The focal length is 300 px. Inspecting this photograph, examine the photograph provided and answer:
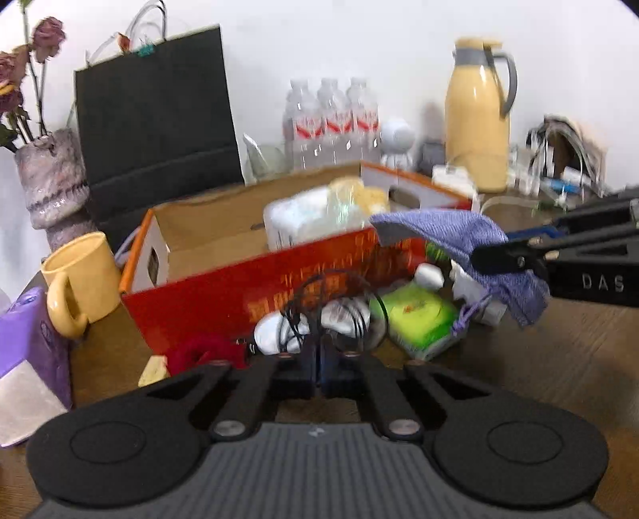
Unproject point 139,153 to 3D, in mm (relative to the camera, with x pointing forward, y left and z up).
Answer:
(373, 274, 176)

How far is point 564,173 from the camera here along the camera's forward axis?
2.034 ft

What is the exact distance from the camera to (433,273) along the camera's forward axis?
26.8 cm

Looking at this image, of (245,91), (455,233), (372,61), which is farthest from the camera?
(372,61)

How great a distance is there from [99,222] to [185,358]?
363 mm

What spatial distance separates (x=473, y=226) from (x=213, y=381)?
16.4 cm

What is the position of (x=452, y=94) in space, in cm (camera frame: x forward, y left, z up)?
(47.2, -26.4, 34.2)

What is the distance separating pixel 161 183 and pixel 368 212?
0.317m

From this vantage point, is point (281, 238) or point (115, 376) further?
point (281, 238)

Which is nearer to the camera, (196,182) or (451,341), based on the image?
(451,341)

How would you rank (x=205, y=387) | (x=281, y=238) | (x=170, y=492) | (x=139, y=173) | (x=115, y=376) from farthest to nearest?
(x=139, y=173)
(x=281, y=238)
(x=115, y=376)
(x=205, y=387)
(x=170, y=492)

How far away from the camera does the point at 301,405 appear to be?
0.178m

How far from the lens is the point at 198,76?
352 millimetres

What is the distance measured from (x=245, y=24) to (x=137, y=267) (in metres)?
0.496

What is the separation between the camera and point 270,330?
0.711 ft

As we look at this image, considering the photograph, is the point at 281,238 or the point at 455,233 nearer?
the point at 455,233

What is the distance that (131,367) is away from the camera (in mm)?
211

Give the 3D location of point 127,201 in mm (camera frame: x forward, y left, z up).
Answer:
(395, 301, 106)

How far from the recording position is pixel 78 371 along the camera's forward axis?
20.2cm

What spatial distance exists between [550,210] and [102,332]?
704 mm

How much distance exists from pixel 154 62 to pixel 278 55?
9.67 inches

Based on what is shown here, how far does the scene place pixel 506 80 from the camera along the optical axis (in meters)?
0.651

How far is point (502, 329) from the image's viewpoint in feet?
0.695
